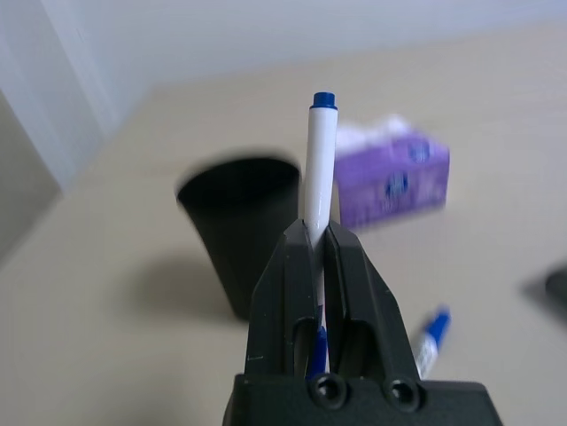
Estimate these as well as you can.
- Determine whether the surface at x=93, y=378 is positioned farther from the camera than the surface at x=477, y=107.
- nope
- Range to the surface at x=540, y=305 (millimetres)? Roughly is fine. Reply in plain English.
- The depth at the surface at x=540, y=305 is 243 millimetres.
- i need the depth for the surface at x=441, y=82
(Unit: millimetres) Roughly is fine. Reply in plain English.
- Along the camera's viewing axis, the surface at x=441, y=82 is 581 millimetres out.
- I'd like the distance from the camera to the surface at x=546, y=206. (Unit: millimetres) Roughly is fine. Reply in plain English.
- In camera coordinates, the surface at x=546, y=206 has a depth of 317 millimetres.
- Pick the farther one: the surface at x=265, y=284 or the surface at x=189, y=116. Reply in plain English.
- Comparing the surface at x=265, y=284 with the surface at x=189, y=116, the object at greater depth is the surface at x=189, y=116.
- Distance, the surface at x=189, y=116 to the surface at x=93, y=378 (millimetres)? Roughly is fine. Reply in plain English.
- The surface at x=93, y=378 lies at a distance from the surface at x=189, y=116 of about 516 millimetres.
